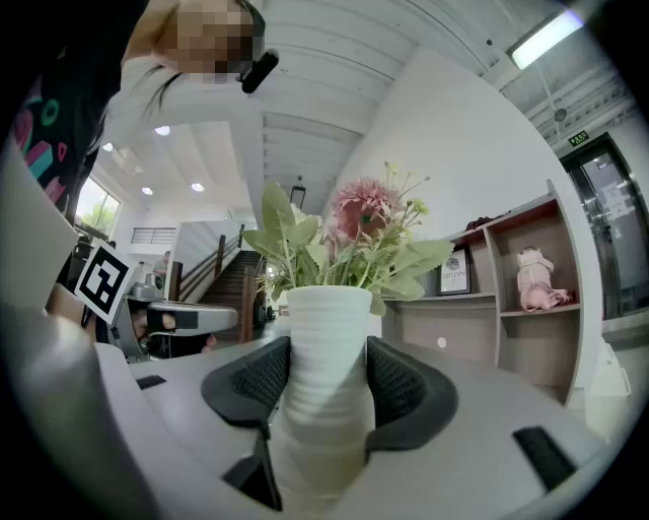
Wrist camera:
is point (x=447, y=224) behind point (x=333, y=347) depth-wise
Return a boolean. Answer: true
Give the pixel coordinates of the ribbed white vase. Answer: (x=325, y=387)
